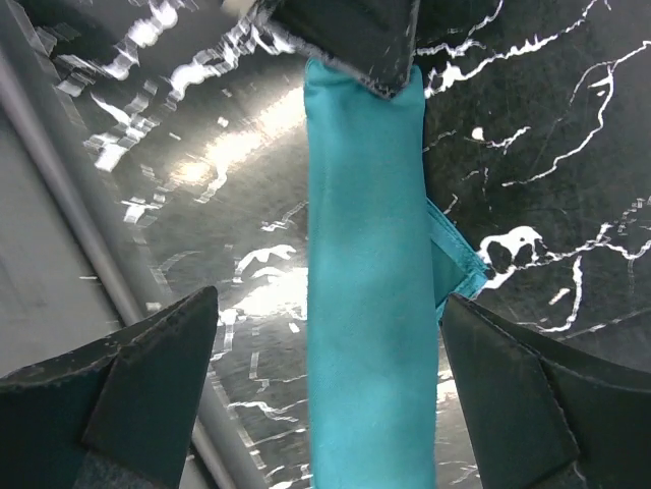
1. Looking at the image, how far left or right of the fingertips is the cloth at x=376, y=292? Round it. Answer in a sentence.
Lining my fingers up with the cloth at x=376, y=292 takes a sideways move of 2 centimeters to the right.
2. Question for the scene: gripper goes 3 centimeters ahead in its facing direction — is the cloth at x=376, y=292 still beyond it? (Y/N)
N.
